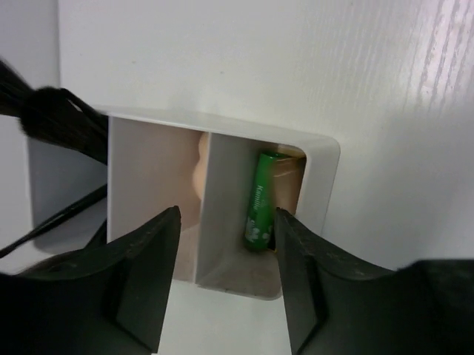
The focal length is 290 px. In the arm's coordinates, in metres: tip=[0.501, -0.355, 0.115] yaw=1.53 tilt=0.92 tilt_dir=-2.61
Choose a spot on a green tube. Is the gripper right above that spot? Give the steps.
Green tube: at (261, 214)
Spot straight below the gripper: (272, 197)
Gap right in the image ≈ -0.008 m
Gap up in the image ≈ -0.012 m
Image right, in the arm's axes = (cos(yaw), sin(yaw)) = (cos(1.53), sin(1.53)) = (0.041, 0.999)
Image up, in the arm's axes = (-sin(yaw), cos(yaw)) = (-0.999, 0.041)
Move = gap right * image right + gap up * image up = -0.008 * (0.041, 0.999) + (-0.012) * (-0.999, 0.041) = (0.012, -0.008) m
Goal = tip + move = (0.501, -0.355) + (0.012, -0.008) = (0.513, -0.363) m
Length of the move = sqrt(0.012^2 + (-0.008)^2) = 0.014 m
Lined up (within 0.02 m)? 0.014 < 0.02, so yes
